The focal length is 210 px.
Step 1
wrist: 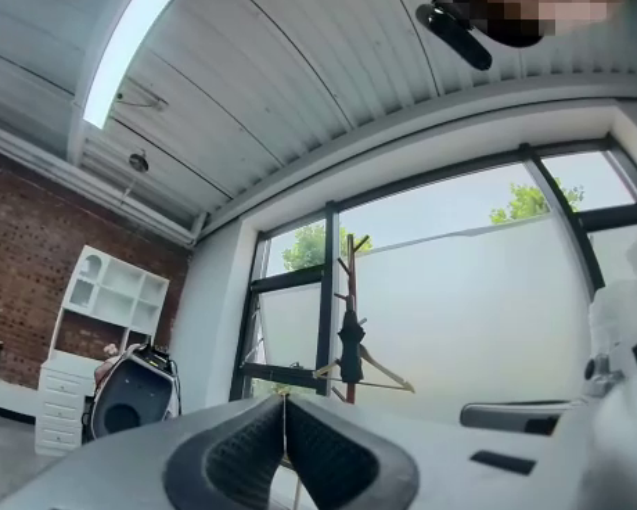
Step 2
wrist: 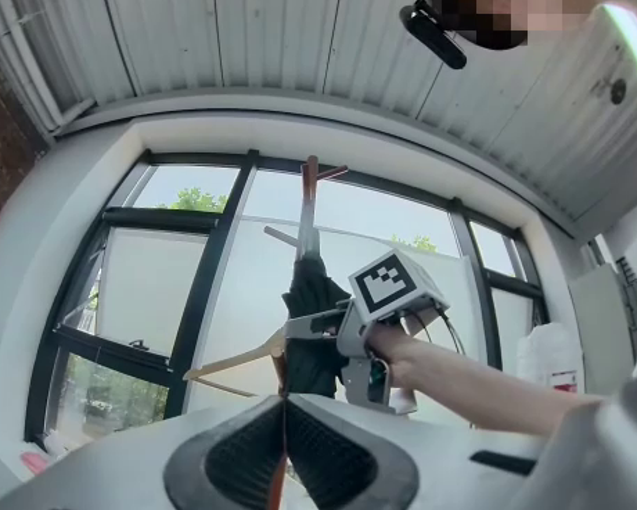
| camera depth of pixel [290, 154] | 1.47 m |
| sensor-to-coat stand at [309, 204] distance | 0.49 m |
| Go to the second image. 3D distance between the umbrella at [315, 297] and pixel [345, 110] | 1.42 m |
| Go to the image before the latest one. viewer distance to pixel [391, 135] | 1.45 m |
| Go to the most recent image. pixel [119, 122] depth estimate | 1.10 m |
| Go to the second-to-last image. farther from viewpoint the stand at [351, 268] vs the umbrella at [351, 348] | the stand |
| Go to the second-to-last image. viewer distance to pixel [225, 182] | 2.06 m |
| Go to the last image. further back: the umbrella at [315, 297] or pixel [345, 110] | pixel [345, 110] |
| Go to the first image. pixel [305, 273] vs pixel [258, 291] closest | pixel [305, 273] |
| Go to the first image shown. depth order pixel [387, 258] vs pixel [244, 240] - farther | pixel [244, 240] |
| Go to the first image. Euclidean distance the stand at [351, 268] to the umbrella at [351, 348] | 0.33 m |
